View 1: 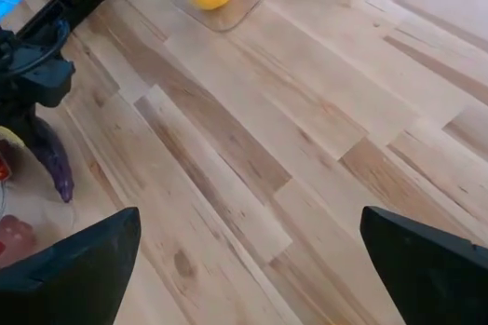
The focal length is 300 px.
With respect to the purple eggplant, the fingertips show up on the right side of the frame.
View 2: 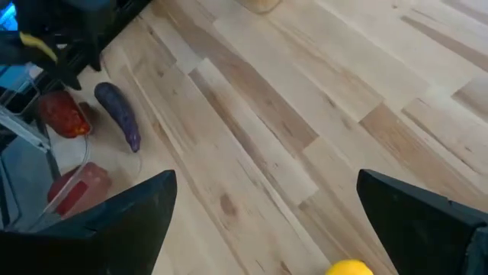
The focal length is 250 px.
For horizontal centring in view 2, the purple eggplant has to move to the right.
